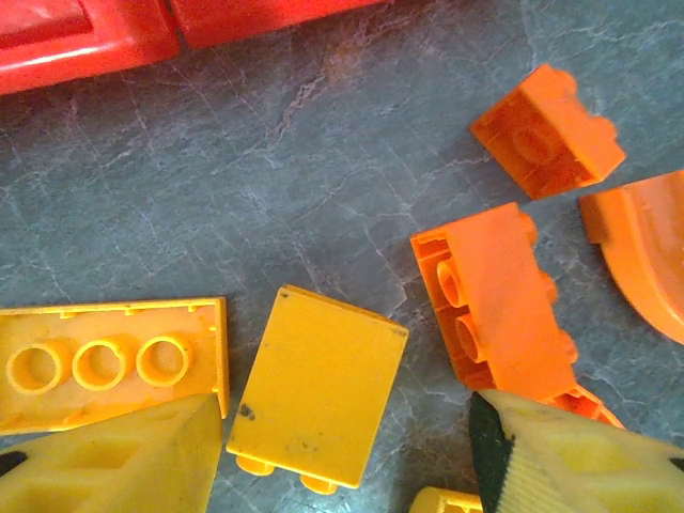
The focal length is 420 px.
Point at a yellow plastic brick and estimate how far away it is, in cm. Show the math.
Pixel: (316, 392)
Opposite edges: (291, 469), (345, 303)
Apparent size = √((345 − 291)² + (469 − 303)²) = 175 px
True size ≈ 3.9 cm
Distance from the camera = focal length × true size / apparent size = 420 × 3.9 / 175 = 9.4 cm
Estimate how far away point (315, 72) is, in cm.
12.9
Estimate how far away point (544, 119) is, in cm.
10.3
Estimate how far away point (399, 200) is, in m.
0.130
